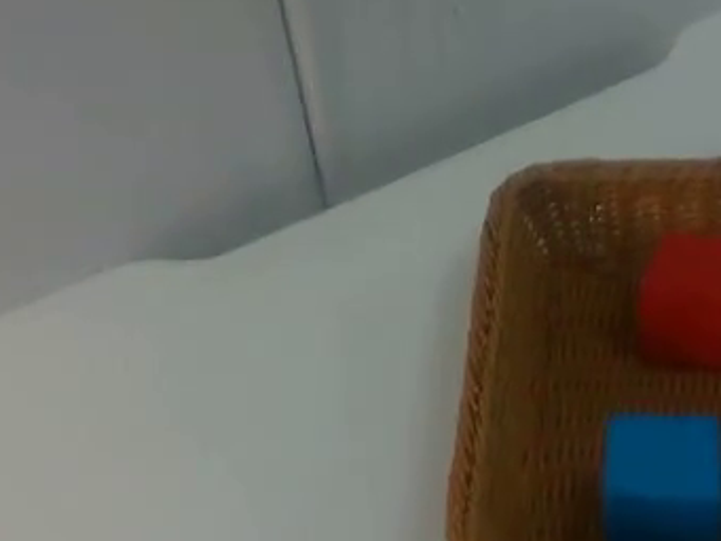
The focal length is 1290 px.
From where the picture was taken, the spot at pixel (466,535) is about 52 cm away.
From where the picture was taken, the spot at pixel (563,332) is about 68 cm away.
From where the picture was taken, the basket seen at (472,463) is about 55 cm away.
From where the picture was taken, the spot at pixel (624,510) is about 53 cm away.
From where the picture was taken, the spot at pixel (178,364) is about 72 cm away.
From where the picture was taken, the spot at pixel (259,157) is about 80 cm away.
